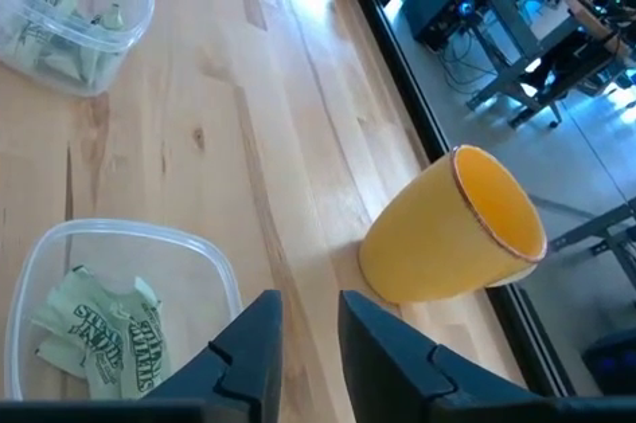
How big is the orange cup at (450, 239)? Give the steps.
Actual size ~ 12.0 cm
Opposite edges: (377, 293), (521, 189)
Size in the image = sqrt((521 - 377)**2 + (293 - 189)**2) = 178 px
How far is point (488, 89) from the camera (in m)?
3.134
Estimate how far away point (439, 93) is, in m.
2.966
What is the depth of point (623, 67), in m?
3.013
